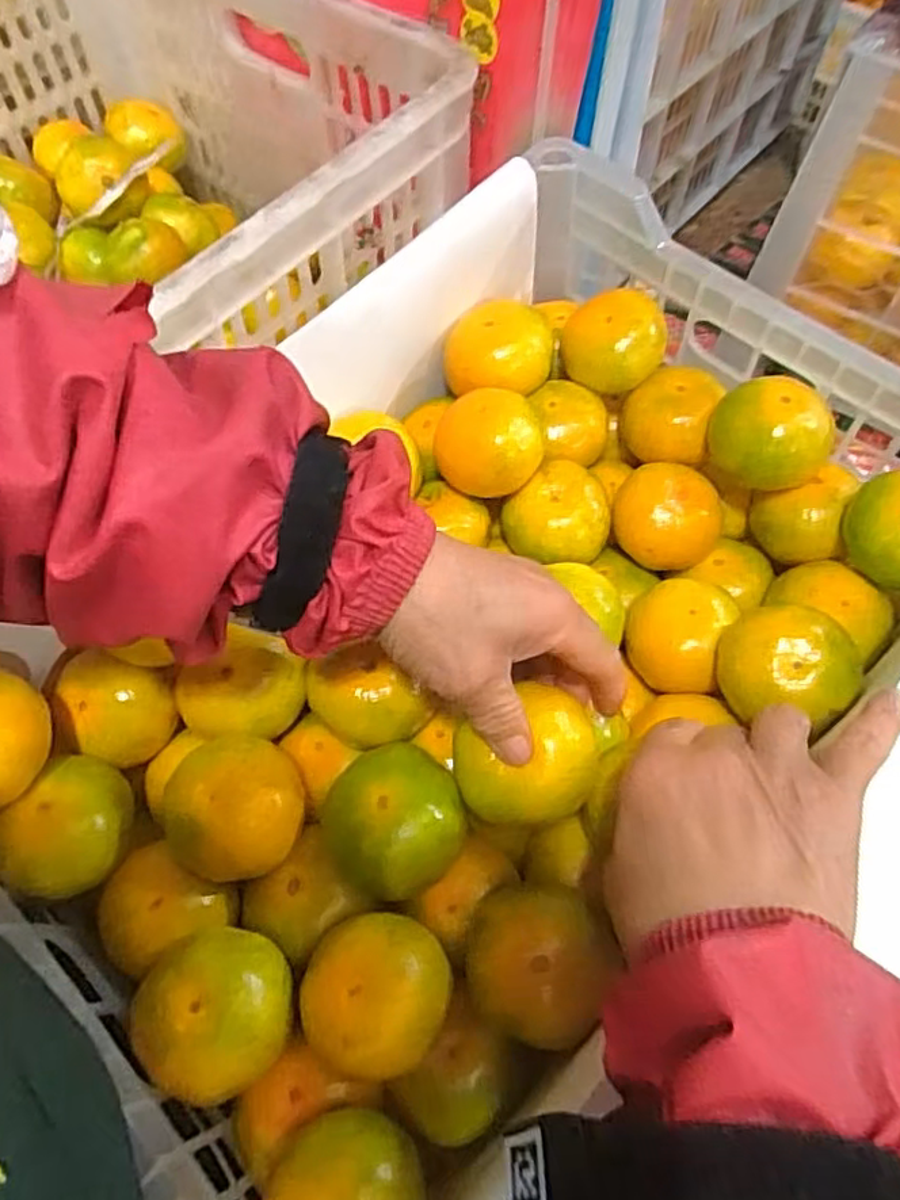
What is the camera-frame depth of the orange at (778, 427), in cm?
44.6
